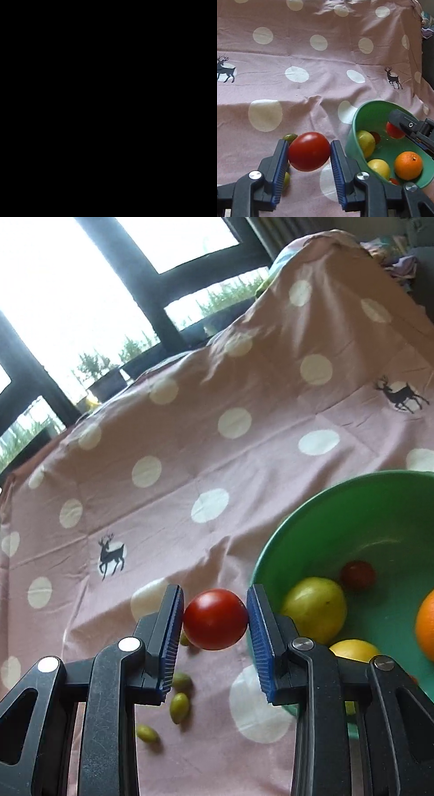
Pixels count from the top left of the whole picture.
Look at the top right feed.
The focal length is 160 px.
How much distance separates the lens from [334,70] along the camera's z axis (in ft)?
1.665

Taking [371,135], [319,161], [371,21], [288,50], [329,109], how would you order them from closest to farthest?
[319,161] → [371,135] → [329,109] → [288,50] → [371,21]

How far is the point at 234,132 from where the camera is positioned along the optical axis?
25.6 centimetres

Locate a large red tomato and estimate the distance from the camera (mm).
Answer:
(309, 151), 108 mm

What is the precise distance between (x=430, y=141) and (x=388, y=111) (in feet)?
0.868

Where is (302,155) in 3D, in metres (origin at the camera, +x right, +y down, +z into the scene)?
(-0.016, 0.032, 0.107)

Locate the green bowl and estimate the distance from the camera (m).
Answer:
[354,135], 0.251 m

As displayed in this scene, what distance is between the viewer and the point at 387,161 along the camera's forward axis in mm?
327

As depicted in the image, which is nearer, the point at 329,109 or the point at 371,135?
the point at 371,135

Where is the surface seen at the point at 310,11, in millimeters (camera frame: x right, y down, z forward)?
(-51, -370, 542)

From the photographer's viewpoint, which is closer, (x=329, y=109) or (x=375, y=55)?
(x=329, y=109)

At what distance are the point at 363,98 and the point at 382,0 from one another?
1.675 ft

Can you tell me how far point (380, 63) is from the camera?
2.033 ft

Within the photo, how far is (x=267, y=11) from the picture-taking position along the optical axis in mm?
463

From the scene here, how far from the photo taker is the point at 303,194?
22.9 cm

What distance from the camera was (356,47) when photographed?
23.92 inches

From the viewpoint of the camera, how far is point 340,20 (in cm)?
58.5

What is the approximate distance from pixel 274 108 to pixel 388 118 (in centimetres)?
21.3

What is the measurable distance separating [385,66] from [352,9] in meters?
0.284
